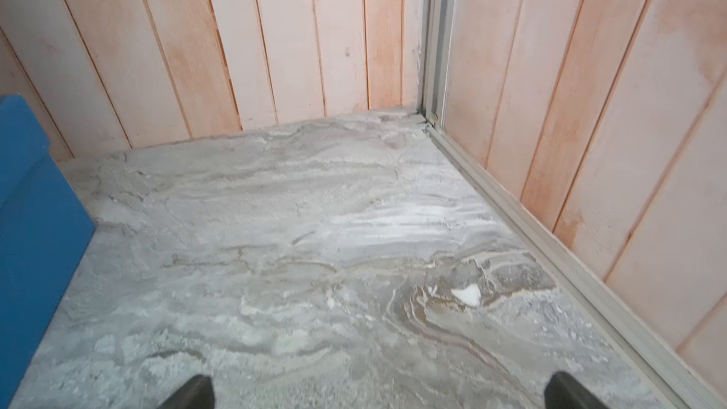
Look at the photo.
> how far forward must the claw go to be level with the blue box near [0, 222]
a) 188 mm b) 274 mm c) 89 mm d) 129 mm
d
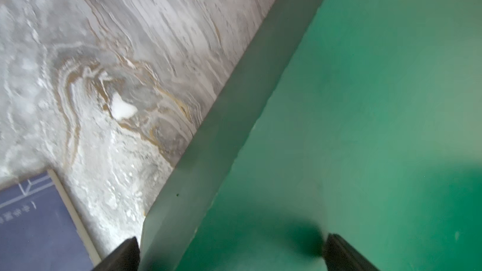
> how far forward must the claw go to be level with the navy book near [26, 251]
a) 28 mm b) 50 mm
a
